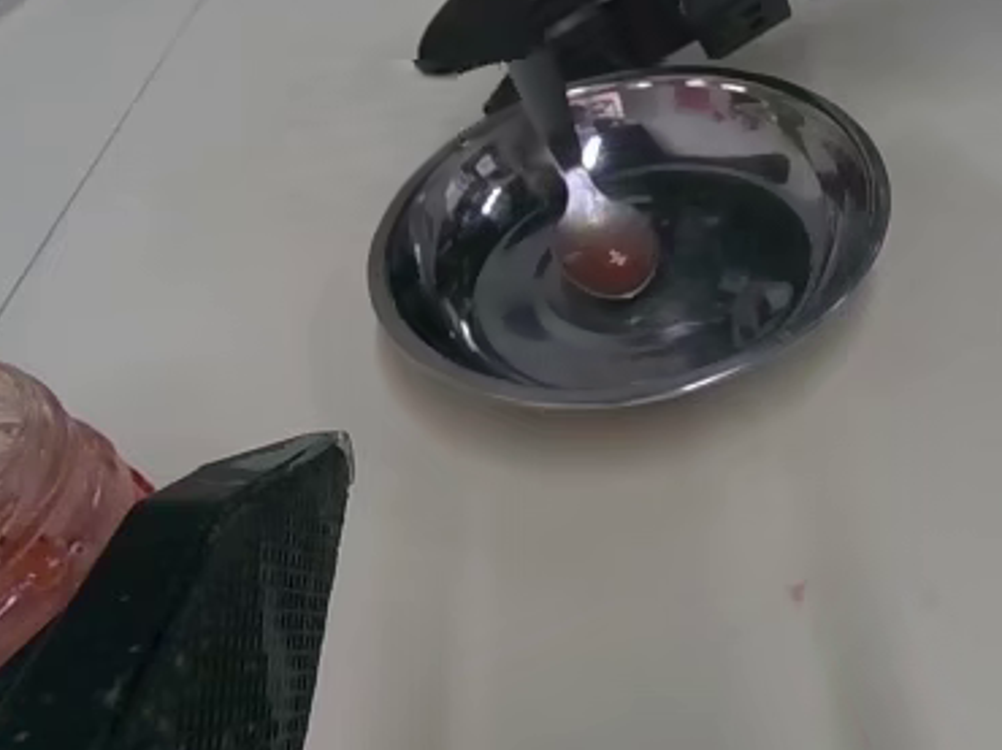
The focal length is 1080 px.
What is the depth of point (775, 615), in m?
0.225
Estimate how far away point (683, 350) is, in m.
0.278
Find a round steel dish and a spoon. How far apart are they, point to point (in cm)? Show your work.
Round steel dish: at (759, 185), depth ≈ 30.8 cm
Spoon: at (605, 242), depth ≈ 29.7 cm
Difference in the image plane ≈ 4.8 cm
Depth difference = 30.8 - 29.7 = 1.1 cm
Distance = √(difference in the image plane² + depth difference²) = √(4.8² + 1.1²) = 4.9 cm
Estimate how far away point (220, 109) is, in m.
0.428
